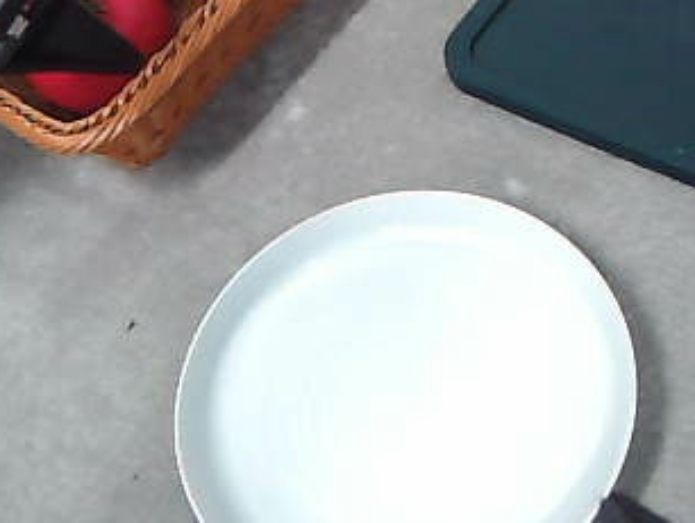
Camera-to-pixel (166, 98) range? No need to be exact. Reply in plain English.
The distance from the camera to pixel (166, 98) is 20 inches.

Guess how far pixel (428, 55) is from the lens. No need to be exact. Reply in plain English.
The distance between the lens and pixel (428, 55) is 20 inches.

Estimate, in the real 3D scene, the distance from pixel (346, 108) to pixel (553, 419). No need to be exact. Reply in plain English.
Measured in 3D, the distance from pixel (346, 108) to pixel (553, 419) is 8 inches.

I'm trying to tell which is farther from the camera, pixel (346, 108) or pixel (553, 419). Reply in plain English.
Given pixel (346, 108) and pixel (553, 419), the farther one from the lens is pixel (346, 108).

